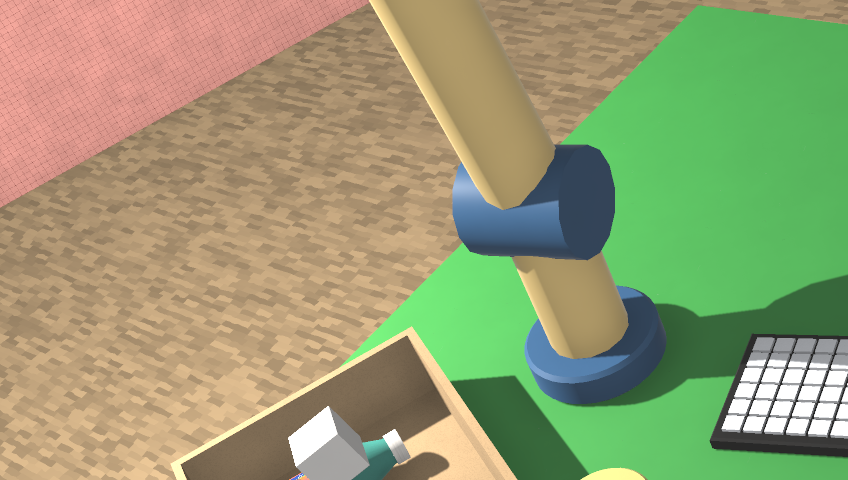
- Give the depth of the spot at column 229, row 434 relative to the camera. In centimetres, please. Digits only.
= 161
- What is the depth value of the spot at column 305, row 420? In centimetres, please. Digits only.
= 163
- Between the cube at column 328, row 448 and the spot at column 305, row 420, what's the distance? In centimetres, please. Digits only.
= 13
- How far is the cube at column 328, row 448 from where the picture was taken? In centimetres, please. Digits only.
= 150
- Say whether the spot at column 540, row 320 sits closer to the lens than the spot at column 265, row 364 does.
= yes
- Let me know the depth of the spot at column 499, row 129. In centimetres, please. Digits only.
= 140
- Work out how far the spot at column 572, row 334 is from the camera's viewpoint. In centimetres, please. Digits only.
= 155
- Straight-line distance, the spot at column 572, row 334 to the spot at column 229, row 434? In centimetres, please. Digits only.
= 34
